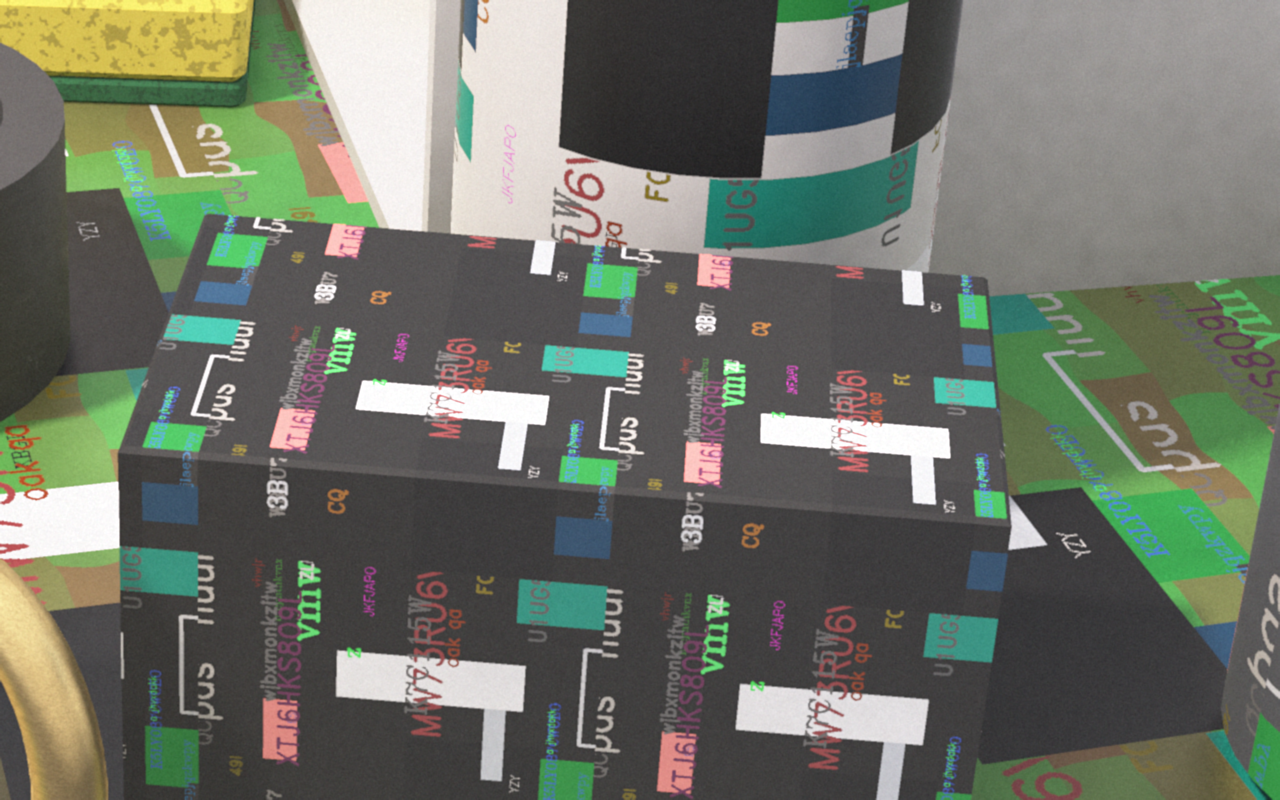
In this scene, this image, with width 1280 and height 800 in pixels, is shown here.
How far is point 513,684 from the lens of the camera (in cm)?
46.7

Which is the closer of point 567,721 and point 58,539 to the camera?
point 567,721

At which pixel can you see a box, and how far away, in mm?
(557, 524), 453 mm

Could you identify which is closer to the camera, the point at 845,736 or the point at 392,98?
the point at 845,736

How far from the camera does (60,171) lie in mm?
604

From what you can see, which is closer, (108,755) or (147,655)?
(147,655)

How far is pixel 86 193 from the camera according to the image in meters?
0.685

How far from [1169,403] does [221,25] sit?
0.229 m

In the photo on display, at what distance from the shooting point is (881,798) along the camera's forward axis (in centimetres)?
47.5

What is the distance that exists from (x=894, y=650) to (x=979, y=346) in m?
0.057

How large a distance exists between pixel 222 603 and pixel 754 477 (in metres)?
0.079

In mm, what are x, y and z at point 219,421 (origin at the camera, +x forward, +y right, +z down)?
(458, -60, 3)

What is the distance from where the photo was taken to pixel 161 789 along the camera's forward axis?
48.0 cm

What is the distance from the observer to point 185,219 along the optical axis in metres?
0.678

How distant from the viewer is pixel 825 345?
489 mm

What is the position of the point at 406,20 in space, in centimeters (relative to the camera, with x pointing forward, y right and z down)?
(76.2, -5.6, -9.0)

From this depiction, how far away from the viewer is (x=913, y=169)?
55.4 centimetres
